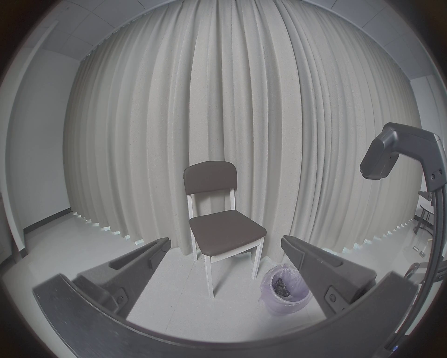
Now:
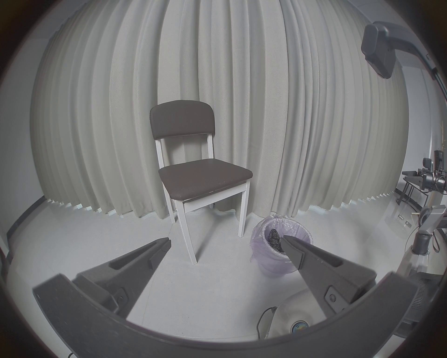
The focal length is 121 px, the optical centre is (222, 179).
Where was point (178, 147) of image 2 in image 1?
[205, 199]
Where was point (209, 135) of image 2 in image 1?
[232, 189]
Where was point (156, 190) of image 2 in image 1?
[183, 232]
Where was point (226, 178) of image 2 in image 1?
[244, 237]
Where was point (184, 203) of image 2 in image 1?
[210, 257]
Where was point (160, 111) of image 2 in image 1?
[192, 171]
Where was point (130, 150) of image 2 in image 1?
[163, 196]
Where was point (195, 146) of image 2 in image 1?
[219, 198]
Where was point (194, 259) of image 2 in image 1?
[212, 294]
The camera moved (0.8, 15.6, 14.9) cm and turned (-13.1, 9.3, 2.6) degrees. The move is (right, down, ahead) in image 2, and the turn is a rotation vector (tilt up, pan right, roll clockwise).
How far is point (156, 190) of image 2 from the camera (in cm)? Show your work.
Match in image 1: (183, 232)
Lens distortion: too large to triangulate
Depth ≈ 75.2 cm
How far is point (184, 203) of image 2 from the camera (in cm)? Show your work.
Match in image 1: (210, 257)
Lens distortion: too large to triangulate
Depth ≈ 40.7 cm
